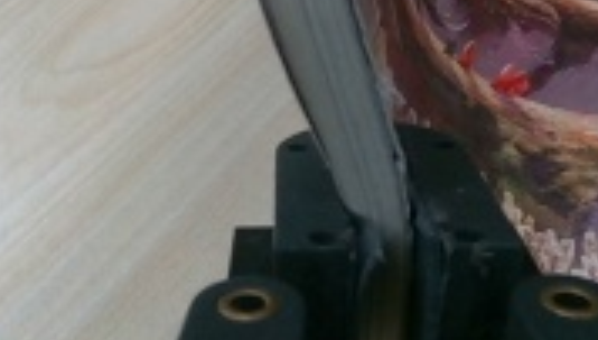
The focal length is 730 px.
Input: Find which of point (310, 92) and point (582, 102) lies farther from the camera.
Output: Point (582, 102)
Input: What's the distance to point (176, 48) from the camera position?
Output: Approx. 0.210m
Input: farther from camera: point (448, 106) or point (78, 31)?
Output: Point (78, 31)
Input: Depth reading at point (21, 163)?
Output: Approx. 0.197m
